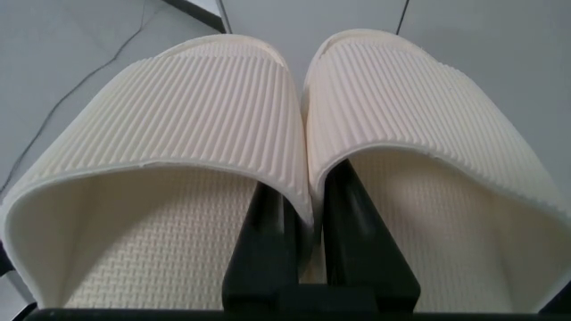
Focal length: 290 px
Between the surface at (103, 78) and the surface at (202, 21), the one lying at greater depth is the surface at (103, 78).
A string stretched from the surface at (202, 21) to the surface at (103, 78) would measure 18.7 in.
